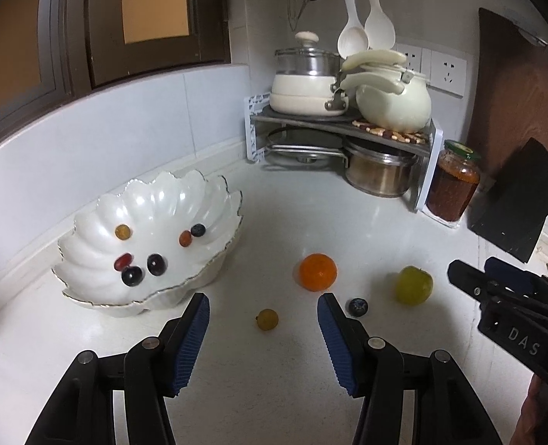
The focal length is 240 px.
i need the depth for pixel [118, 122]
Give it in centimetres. 32.7 centimetres
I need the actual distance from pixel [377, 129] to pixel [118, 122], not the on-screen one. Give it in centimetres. 46.7 centimetres
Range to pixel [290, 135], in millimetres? 629 millimetres
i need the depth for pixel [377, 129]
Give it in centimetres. 38.2 centimetres
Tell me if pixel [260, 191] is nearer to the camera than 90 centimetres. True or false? True
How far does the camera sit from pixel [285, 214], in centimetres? 39.6 centimetres
